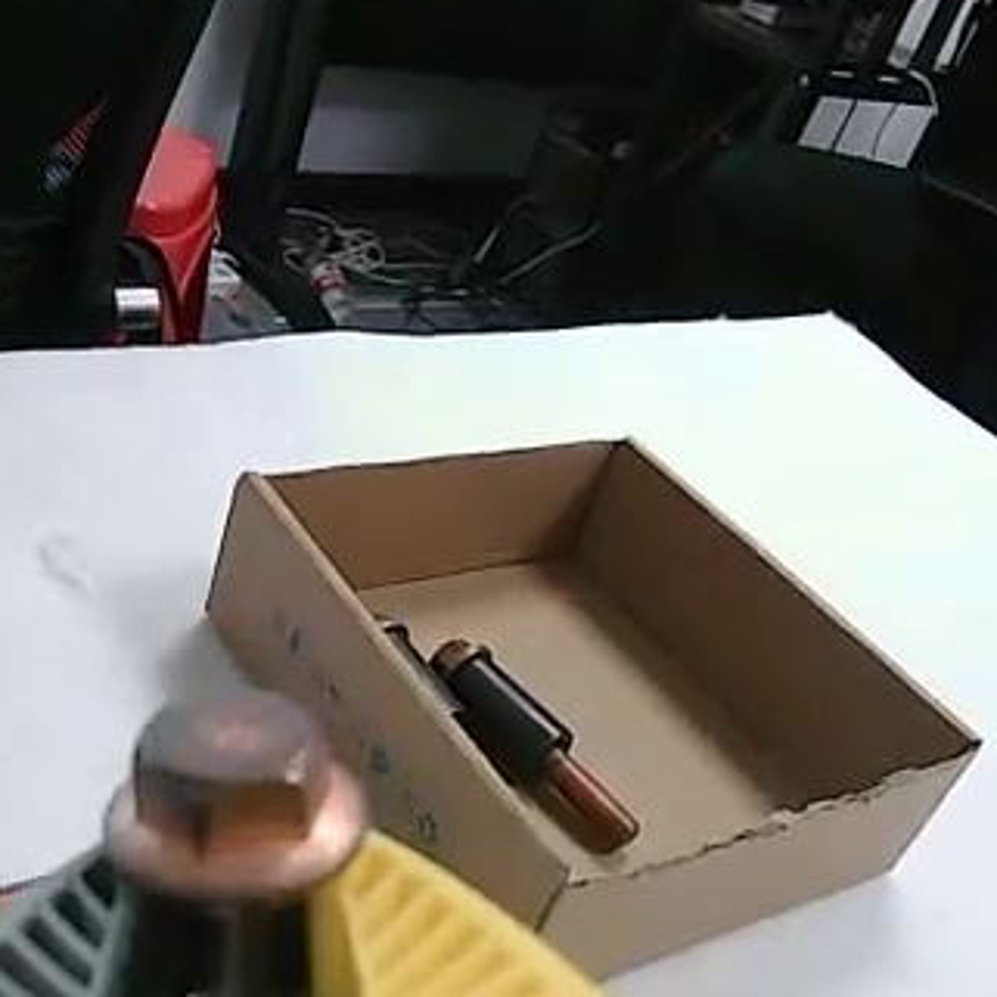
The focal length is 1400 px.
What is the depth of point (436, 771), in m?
0.322
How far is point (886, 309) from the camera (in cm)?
159.9
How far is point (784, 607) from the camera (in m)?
0.414
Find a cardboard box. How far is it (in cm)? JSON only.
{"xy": [778, 759], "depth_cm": 41.8}
